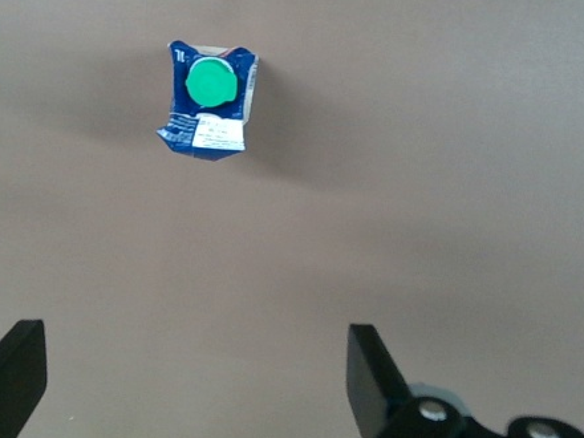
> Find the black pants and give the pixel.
No black pants visible.
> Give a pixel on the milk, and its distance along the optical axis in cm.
<207, 97>, 35 cm
